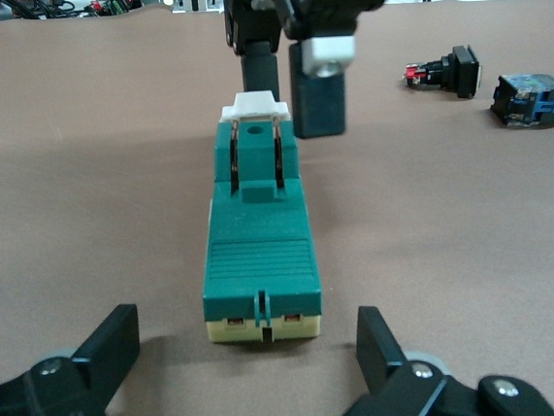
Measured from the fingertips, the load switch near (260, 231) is 4.4 centimetres away.
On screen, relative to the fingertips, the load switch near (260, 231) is higher.
